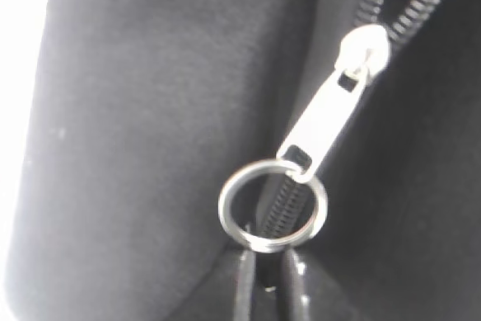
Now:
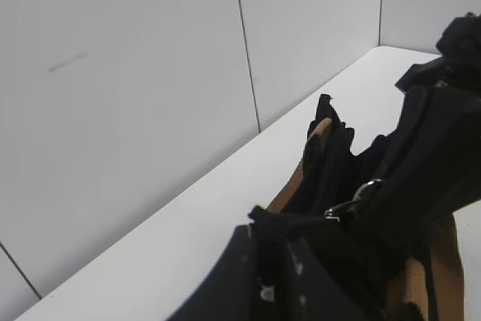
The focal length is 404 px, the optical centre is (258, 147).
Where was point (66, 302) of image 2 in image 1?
out of view
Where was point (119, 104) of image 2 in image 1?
out of view
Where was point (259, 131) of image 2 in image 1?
out of view
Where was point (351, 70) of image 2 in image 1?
out of view
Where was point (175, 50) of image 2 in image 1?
out of view
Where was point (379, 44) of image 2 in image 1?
out of view
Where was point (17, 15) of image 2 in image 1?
out of view
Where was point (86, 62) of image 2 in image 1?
out of view
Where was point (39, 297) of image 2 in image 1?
out of view
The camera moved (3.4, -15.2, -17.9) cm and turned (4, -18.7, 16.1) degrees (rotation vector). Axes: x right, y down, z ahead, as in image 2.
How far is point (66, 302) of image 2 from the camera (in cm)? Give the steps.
In image 1: out of view, so can't triangulate
Depth ~ 41.2 cm
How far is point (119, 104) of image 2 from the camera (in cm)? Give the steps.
In image 1: out of view, so can't triangulate
Depth ~ 43.9 cm
